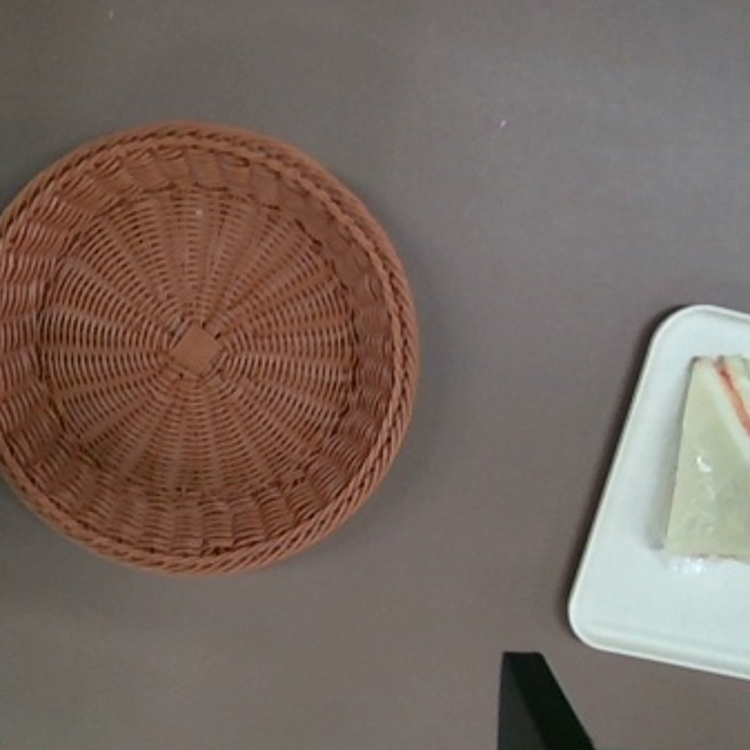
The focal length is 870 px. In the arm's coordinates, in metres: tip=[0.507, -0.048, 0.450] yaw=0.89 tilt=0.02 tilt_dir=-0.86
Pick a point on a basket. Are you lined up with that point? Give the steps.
Basket: pixel (190, 352)
Spot straight below the gripper: (297, 348)
Offset right in the image ≈ -0.074 m
Offset up in the image ≈ -0.002 m
Image right, in the arm's axes = (cos(yaw), sin(yaw)) = (cos(0.89), sin(0.89)) = (0.629, 0.777)
Image up, in the arm's axes = (-sin(yaw), cos(yaw)) = (-0.777, 0.629)
Move = offset right × image right + offset up × image up = -0.074 × (0.629, 0.777) + (-0.002) × (-0.777, 0.629) = (-0.045, -0.059) m
Goal = tip + move = (0.507, -0.048) + (-0.045, -0.059) = (0.462, -0.107) m
Length of the move = √((-0.045)² + (-0.059)²) = 0.074 m
Lined up (within 0.02 m)? 0.074 ≥ 0.02, so no
